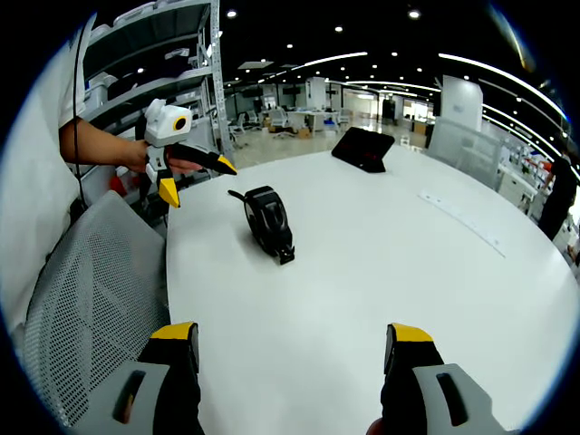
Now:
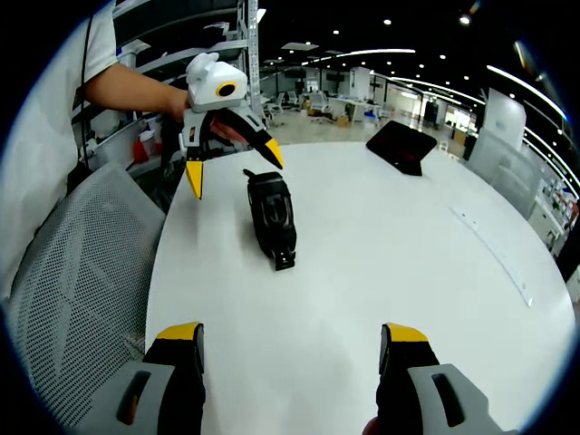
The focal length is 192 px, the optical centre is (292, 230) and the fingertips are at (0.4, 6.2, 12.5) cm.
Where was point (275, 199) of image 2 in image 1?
[273, 206]
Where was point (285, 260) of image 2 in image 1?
[286, 254]
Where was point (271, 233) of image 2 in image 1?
[272, 234]
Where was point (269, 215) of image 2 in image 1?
[269, 219]
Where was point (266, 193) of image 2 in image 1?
[264, 202]
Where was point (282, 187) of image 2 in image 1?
[275, 196]
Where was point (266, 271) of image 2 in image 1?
[272, 266]
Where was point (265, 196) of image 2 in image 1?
[264, 204]
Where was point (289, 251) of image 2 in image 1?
[289, 247]
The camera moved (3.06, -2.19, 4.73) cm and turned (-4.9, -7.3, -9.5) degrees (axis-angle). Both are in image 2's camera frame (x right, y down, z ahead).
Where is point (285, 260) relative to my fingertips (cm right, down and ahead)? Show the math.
Same point in image 1: (286, 254)
Lens distortion: small
Corrected for the turn = (286, 254) rotated by (4.9, 7.3, 9.5) degrees = (308, 238)
Shift in x = 308 - 285 = 23 px
Pixels from centre = 308 - 292 = 16 px
Depth = (focal length · move right - pixels from centre · move ahead) / shift = (192 · 3.06 - 16 · 4.73) / 23 = (587.52 - 75.68) / 23 = 511.84 / 23 = 22.3 cm
Right of the camera = (x - centre x) · depth / focal length = (285 - 292) · 22.3 / 192 = -0.8 cm
Down from the camera = (y - centre y) · depth / focal length = (260 - 230) · 22.3 / 192 = 3.5 cm
From the fingertips = (right, down, depth) - fingertips = (-0.8, 3.5, 22.3) - (0.4, 6.2, 12.5) = (-1.2, -2.7, 9.8) cm
Between the fingers? no
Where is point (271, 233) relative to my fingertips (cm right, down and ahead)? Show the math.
Same point in image 1: (272, 234)
Lens distortion: small
Corrected for the turn = (272, 234) rotated by (4.9, 7.3, 9.5) degrees = (297, 216)
Shift in x = 297 - 271 = 26 px
Pixels from centre = 297 - 292 = 5 px
Depth = (focal length · move right - pixels from centre · move ahead) / shift = (192 · 3.06 - 5 · 4.73) / 26 = (587.52 - 23.65) / 26 = 563.87 / 26 = 21.7 cm
Right of the camera = (x - centre x) · depth / focal length = (271 - 292) · 21.7 / 192 = -2.4 cm
Down from the camera = (y - centre y) · depth / focal length = (233 - 230) · 21.7 / 192 = 0.3 cm
From the fingertips = (right, down, depth) - fingertips = (-2.4, 0.3, 21.7) - (0.4, 6.2, 12.5) = (-2.8, -5.9, 9.2) cm
Between the fingers? no
